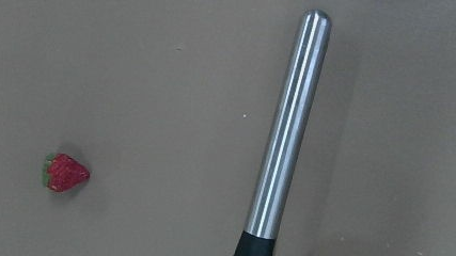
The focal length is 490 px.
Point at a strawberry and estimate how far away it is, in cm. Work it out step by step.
Location: (62, 173)
Edge pixels: (66, 155), (66, 190)
Size in the image = 190 - 155 = 35 px
Physical size: about 2.9 cm
Depth = focal length * physical size / size in the image = 490 * 2.9 / 35 = 40.6 cm
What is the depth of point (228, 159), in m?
0.395
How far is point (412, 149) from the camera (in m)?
0.358
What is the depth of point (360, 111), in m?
0.369
